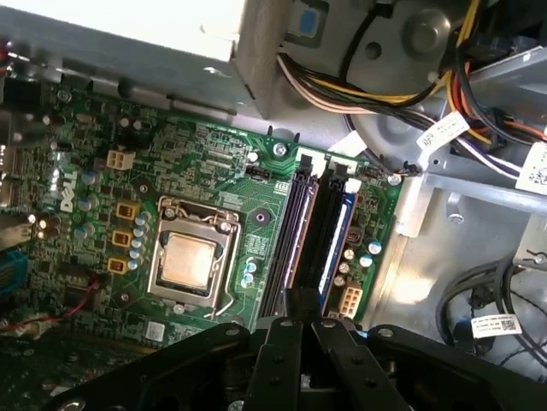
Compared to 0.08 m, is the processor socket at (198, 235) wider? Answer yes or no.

no

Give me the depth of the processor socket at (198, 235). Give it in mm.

209 mm

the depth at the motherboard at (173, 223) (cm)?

21 cm

